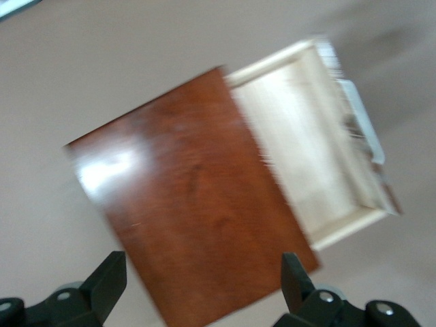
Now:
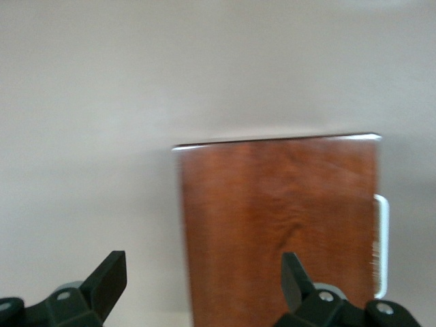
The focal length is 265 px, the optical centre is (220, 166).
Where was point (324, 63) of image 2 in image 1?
[187, 40]
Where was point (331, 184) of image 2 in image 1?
[208, 121]
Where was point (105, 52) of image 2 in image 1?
out of view
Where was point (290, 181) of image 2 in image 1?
[174, 133]
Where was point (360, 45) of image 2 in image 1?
[209, 15]
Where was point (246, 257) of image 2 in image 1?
[169, 216]
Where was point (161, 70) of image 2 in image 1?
[48, 102]
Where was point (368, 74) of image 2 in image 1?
[226, 35]
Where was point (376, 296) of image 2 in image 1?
[289, 197]
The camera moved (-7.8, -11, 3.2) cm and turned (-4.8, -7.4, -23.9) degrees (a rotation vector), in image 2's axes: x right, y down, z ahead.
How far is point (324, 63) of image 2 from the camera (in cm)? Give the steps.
In image 1: (187, 40)
Lens distortion: small
Without the rotation = (187, 40) rotated by (4.8, 7.4, 23.9) degrees = (281, 16)
Disparity in y = 16 - 63 = -47 px
Pixels from centre = 16 - 166 = -150 px
Depth = (focal length × move down - pixels from centre × move ahead) / disparity = (265 × (-11) - (-150) × 3.2) / (-47) = (-2915 - (-480)) / (-47) = -2435 / (-47) = 51.8 cm
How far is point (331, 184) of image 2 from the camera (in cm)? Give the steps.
In image 1: (208, 121)
Lens distortion: small
Without the rotation = (208, 121) rotated by (4.8, 7.4, 23.9) degrees = (266, 104)
Disparity in y = 104 - 184 = -80 px
Pixels from centre = 104 - 166 = -62 px
Depth = (focal length × move down - pixels from centre × move ahead) / disparity = (265 × (-11) - (-62) × 3.2) / (-80) = (-2915 - (-198.4)) / (-80) = -2716.6 / (-80) = 34.0 cm
